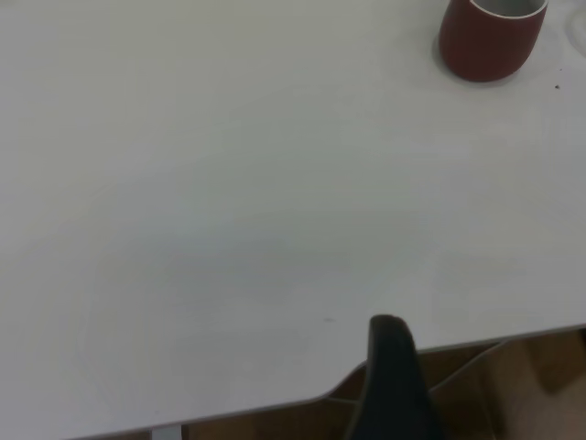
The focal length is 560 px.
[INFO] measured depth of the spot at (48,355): 0.447 metres
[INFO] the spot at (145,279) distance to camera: 0.475 metres
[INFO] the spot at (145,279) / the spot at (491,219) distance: 0.308 metres
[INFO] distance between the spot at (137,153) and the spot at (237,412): 0.253 metres
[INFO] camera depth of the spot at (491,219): 0.506 metres
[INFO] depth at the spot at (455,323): 0.466 metres
